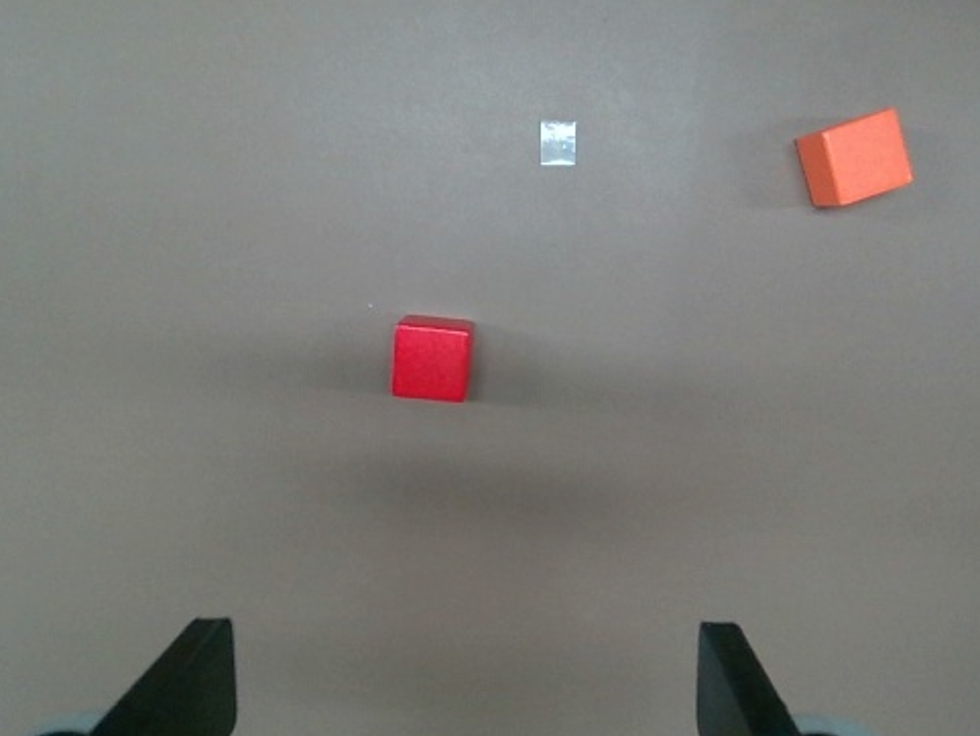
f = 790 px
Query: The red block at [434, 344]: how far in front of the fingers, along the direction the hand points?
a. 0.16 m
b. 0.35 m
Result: b
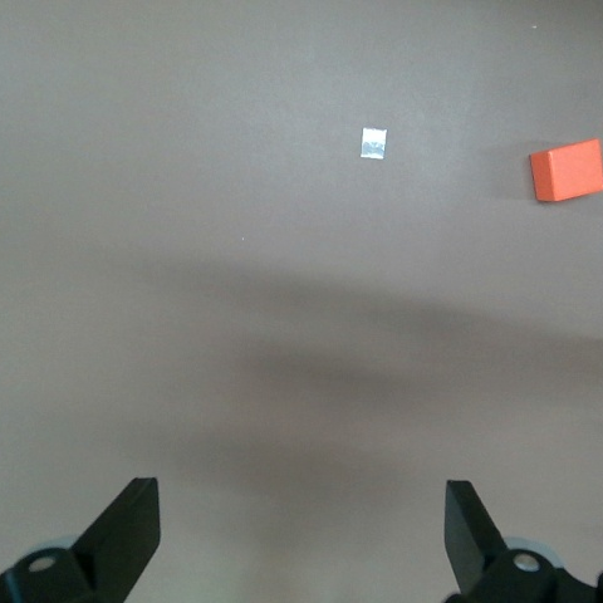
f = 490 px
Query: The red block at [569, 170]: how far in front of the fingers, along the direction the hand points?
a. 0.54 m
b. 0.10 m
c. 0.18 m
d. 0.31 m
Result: d
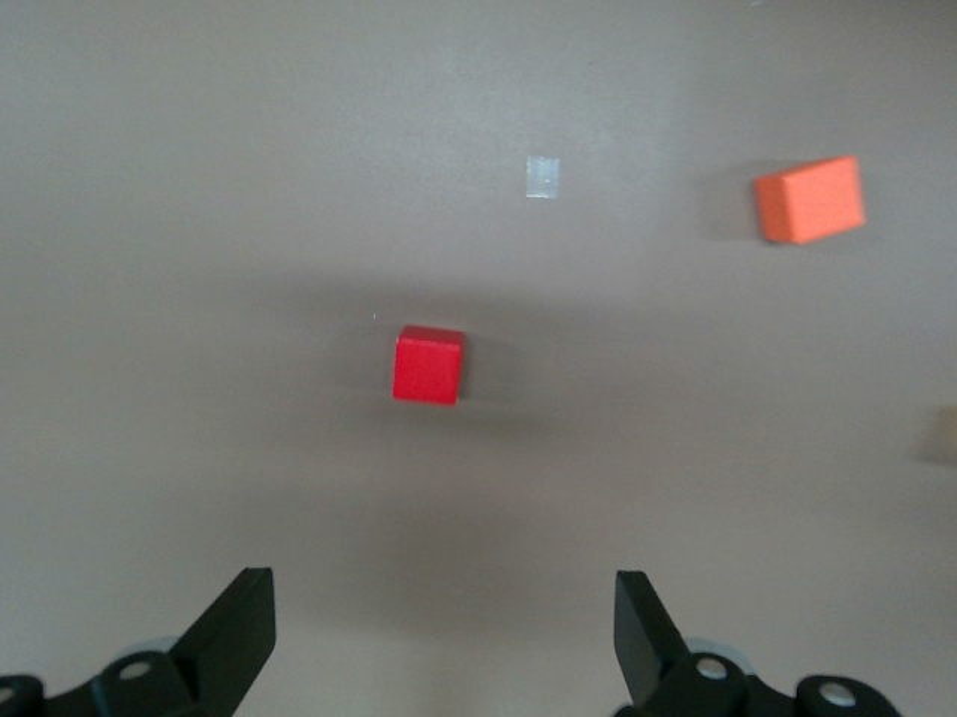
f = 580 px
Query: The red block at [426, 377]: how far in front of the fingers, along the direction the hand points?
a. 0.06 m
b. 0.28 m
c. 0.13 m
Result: b
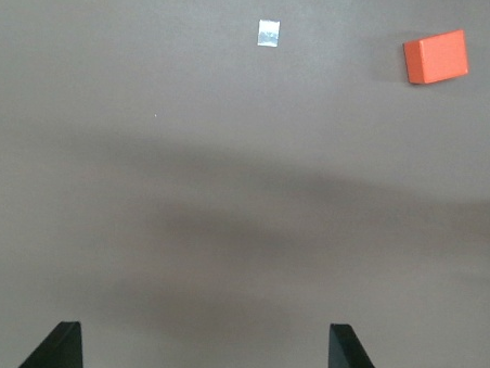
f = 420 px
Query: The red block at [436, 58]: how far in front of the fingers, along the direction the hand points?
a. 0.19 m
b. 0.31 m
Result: b
